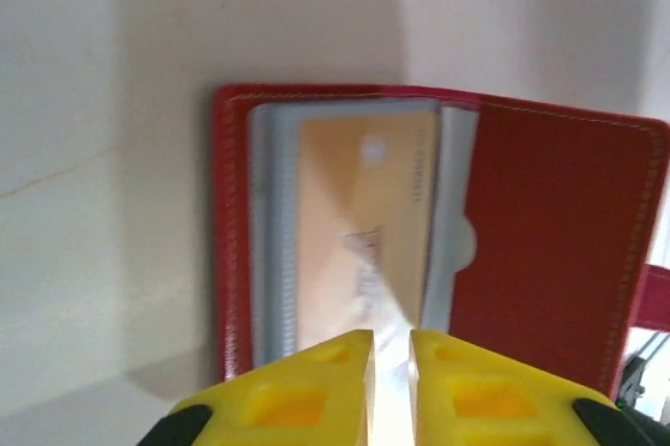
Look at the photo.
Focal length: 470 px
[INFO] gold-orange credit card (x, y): (x=361, y=203)
